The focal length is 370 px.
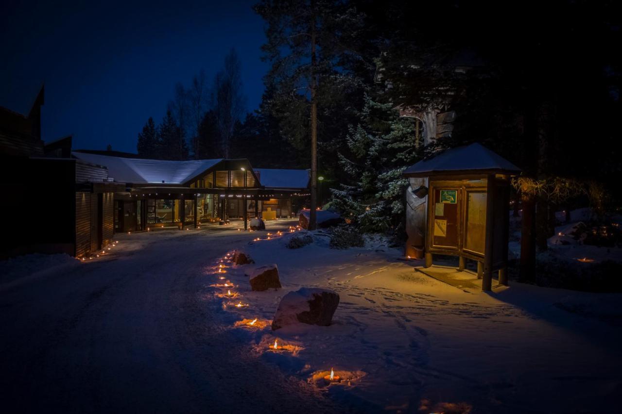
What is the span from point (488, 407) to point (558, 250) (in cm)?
1592

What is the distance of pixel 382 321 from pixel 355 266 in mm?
5578

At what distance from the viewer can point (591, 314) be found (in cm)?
685

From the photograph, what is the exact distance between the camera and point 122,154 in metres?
50.8

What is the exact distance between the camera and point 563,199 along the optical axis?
10.2m

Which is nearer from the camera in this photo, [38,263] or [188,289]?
[188,289]

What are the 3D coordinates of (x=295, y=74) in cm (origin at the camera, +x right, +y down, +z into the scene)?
(-92, -803, 2255)

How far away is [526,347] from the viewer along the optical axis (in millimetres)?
5484

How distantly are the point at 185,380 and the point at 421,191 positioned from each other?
376 inches

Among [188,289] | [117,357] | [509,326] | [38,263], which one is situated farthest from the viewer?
[38,263]

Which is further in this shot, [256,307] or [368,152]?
[368,152]

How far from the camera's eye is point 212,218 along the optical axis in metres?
35.5

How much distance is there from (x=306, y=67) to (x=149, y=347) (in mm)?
19764

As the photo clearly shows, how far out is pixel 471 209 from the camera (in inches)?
433

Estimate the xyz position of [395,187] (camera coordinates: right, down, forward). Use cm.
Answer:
(367, -87, 1630)

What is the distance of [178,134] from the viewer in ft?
190

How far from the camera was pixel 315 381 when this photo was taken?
470cm

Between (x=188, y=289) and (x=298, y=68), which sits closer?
(x=188, y=289)

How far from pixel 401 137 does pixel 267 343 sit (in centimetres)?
1500

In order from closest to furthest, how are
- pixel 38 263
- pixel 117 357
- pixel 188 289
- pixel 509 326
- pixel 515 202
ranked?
pixel 117 357 < pixel 509 326 < pixel 188 289 < pixel 38 263 < pixel 515 202

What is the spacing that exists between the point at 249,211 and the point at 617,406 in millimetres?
38511

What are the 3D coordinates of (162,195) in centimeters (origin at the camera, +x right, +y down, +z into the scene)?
(-1089, -82, 2742)

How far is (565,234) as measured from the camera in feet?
65.5
